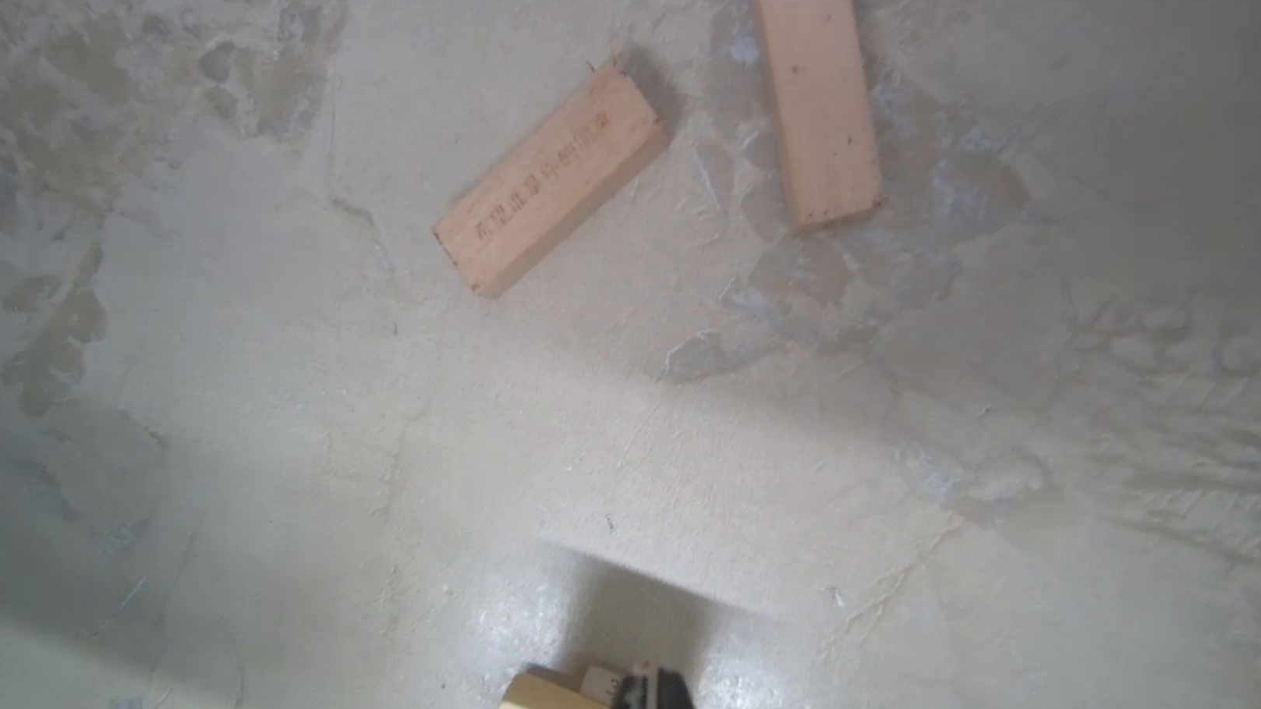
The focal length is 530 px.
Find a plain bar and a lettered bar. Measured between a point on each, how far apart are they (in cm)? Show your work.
Plain bar: at (814, 90), depth ≈ 14.6 cm
Lettered bar: at (553, 179), depth ≈ 16.0 cm
Difference in the image plane ≈ 7.7 cm
Depth difference = 16.0 − 14.6 = 1.4 cm
Distance = √(difference in the image plane² + depth difference²) = √(7.7² + 1.4²) = 7.8 cm
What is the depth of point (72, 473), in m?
0.214
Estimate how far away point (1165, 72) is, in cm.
14.7
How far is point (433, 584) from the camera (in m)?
0.195
